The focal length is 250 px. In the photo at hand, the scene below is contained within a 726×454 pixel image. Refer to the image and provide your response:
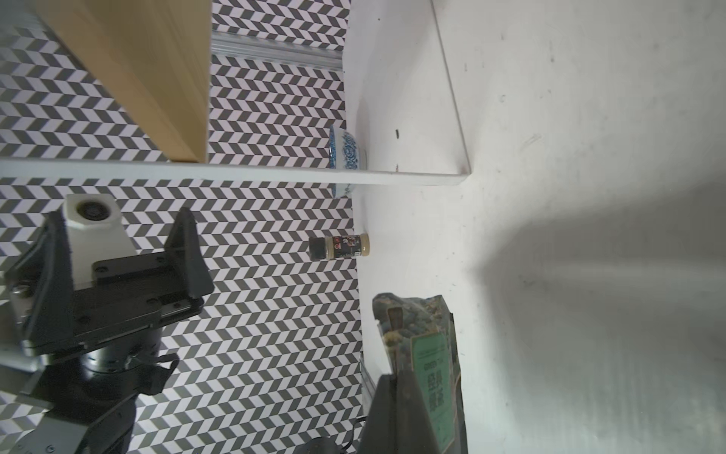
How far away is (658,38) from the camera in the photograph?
0.250 feet

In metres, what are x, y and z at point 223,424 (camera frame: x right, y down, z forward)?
(-0.323, 0.365, 0.524)

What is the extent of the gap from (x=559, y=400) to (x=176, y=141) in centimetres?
19.5

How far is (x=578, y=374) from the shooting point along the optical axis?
104mm

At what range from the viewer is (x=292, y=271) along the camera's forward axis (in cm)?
58.3

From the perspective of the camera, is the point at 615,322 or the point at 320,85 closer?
the point at 615,322

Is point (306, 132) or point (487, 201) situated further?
point (306, 132)

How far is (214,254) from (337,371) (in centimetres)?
37.0

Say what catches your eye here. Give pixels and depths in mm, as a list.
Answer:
- small spice jar (339,246): 414 mm
- blue-and-white bowl (345,152): 380 mm

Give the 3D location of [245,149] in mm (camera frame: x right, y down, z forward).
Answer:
(-299, -183, 571)

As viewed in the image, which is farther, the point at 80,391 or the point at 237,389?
the point at 237,389

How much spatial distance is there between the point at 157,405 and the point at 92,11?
66.7cm

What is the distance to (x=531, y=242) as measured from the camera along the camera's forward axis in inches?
4.79

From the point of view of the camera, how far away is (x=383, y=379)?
3.19 inches

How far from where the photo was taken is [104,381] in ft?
0.795

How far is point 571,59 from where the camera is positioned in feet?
0.327

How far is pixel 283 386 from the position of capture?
559 millimetres

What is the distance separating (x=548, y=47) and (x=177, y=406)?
73.6 cm
